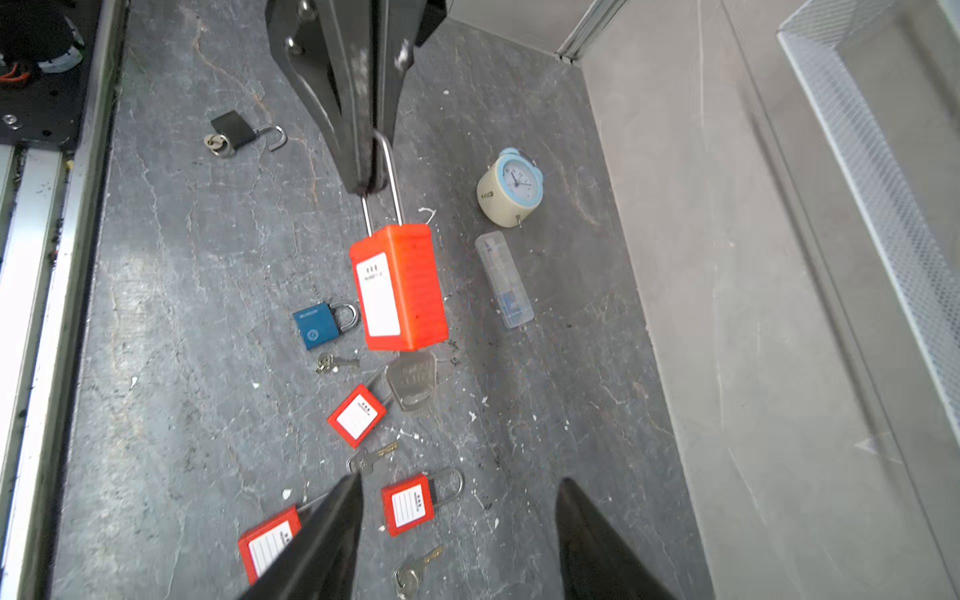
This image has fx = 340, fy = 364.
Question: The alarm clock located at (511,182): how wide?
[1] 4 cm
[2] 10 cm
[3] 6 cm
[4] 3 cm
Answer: 2

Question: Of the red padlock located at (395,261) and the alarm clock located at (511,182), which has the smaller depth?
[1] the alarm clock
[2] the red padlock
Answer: 2

